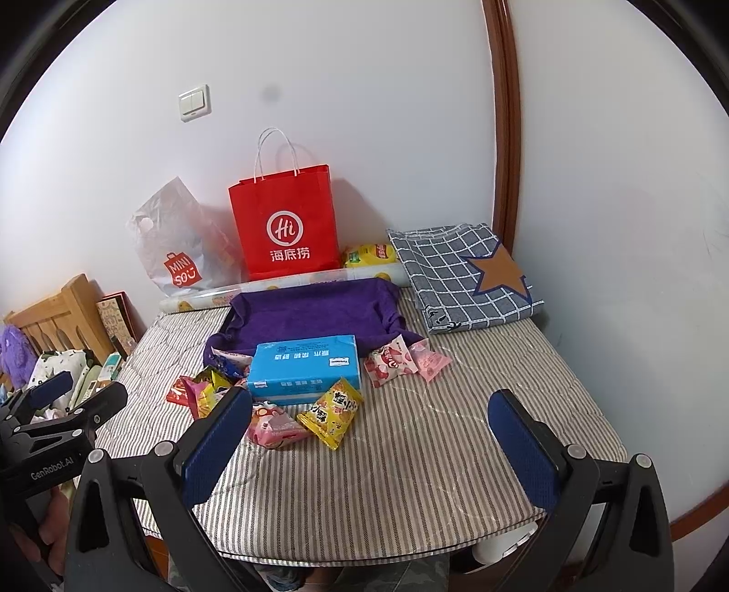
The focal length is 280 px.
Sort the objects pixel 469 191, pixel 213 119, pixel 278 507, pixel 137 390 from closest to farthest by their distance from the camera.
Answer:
pixel 278 507 < pixel 137 390 < pixel 213 119 < pixel 469 191

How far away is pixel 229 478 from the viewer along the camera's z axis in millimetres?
275

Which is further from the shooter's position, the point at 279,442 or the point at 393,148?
the point at 393,148

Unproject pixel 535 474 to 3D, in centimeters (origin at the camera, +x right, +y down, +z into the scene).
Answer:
(5.1, 5.0, 6.4)

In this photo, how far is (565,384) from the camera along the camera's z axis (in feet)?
1.191

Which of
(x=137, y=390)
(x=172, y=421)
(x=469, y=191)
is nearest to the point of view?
(x=172, y=421)

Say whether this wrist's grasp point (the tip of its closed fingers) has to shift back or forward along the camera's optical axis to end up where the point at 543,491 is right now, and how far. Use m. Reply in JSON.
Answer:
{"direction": "back", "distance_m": 0.072}

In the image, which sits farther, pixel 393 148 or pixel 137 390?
pixel 393 148

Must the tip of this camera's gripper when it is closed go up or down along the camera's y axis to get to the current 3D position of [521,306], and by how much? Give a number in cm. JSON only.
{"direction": "up", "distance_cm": 4.2}

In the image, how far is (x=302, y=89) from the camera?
50.1cm

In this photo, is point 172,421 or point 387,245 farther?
point 387,245

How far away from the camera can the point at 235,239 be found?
26.93 inches

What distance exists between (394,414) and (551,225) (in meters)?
0.545

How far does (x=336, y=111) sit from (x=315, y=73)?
12.0cm

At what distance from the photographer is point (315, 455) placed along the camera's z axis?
311 millimetres

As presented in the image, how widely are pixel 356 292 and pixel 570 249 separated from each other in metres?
0.483

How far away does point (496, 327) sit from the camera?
49.8cm

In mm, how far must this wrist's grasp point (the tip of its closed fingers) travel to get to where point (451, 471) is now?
238

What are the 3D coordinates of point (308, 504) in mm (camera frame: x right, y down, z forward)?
(-69, 220, 256)

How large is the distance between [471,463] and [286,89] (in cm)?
80.6

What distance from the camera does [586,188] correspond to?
390 millimetres

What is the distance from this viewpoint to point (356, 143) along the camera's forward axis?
597mm

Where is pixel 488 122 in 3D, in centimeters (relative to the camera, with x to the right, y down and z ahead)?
(31.6, -49.9, 57.7)

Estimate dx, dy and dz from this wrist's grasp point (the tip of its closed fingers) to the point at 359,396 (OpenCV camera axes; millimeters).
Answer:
(-15, 82, 243)

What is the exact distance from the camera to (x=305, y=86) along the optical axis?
0.498 m

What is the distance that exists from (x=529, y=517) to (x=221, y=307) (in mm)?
714

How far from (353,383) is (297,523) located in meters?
0.195
